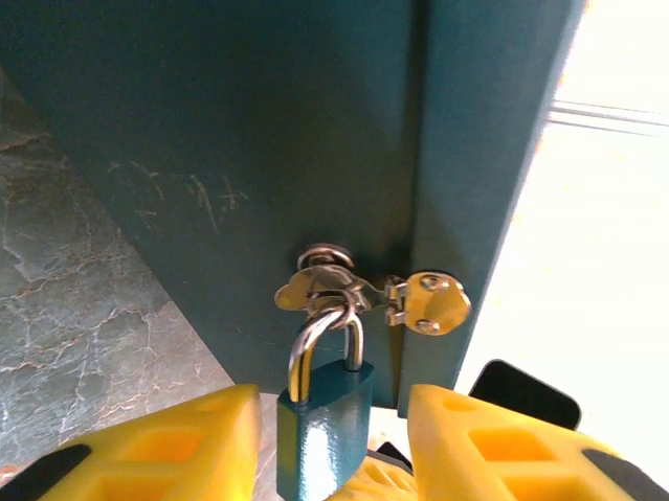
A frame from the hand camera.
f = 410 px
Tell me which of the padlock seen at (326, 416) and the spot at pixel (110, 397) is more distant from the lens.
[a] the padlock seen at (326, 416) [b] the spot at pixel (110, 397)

[b] the spot at pixel (110, 397)

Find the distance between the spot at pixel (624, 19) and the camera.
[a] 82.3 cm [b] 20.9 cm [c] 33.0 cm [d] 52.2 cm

[d] 52.2 cm

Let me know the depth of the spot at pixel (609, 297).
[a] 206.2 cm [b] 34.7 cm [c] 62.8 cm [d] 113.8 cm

[c] 62.8 cm

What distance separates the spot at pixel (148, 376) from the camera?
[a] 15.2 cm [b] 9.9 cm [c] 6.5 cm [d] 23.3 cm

[a] 15.2 cm

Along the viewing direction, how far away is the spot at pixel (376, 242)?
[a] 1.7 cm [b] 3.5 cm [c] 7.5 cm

[c] 7.5 cm

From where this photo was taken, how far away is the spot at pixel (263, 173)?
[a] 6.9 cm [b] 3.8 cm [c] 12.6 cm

[a] 6.9 cm

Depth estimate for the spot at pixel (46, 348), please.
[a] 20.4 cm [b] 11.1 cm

[b] 11.1 cm

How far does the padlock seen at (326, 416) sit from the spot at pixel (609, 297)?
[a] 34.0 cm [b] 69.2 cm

[b] 69.2 cm

